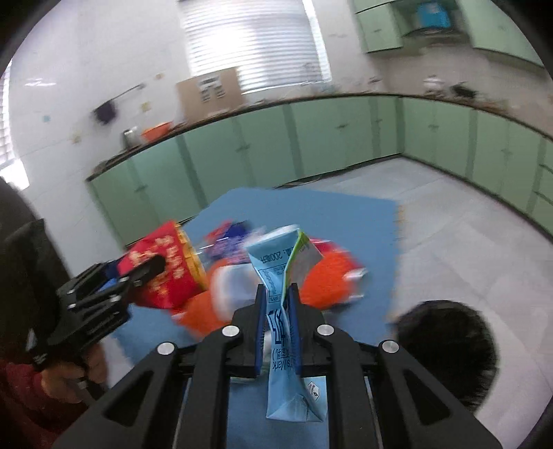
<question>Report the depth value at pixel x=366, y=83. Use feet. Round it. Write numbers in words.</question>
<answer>seven feet</answer>
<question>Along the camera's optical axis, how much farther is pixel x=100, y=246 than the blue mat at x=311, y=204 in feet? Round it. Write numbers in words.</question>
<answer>two feet</answer>
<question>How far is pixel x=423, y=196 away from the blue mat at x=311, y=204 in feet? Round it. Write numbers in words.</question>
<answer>five feet</answer>
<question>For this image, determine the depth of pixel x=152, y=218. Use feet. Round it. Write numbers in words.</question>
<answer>five feet</answer>
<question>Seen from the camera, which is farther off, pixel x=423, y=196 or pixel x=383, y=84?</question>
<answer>pixel x=383, y=84</answer>
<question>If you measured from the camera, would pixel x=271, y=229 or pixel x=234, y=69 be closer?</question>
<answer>pixel x=271, y=229</answer>
